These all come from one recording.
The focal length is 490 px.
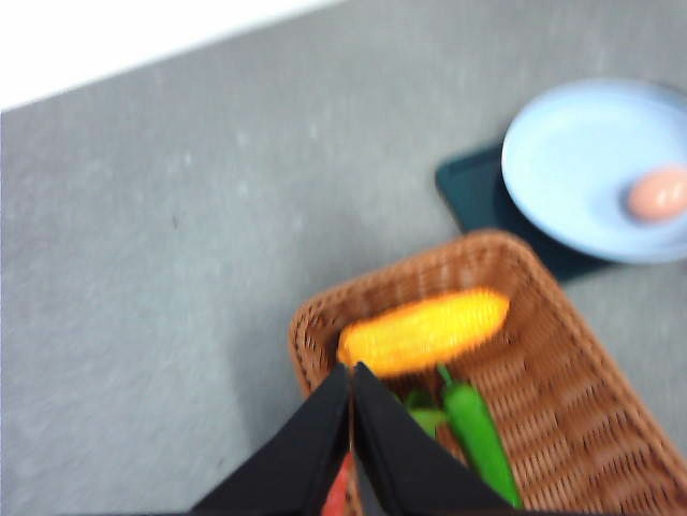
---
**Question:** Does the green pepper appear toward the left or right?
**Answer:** right

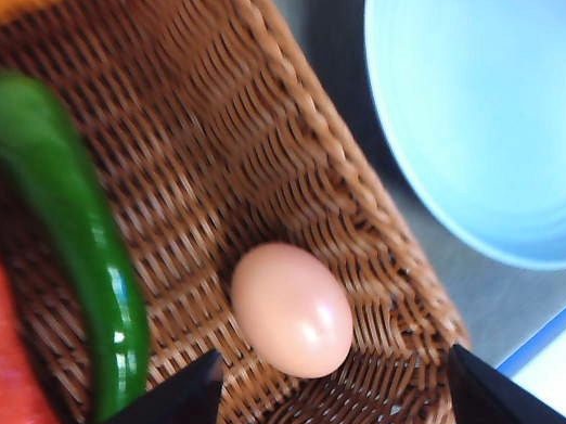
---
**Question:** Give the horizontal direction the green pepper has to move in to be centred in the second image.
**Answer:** right

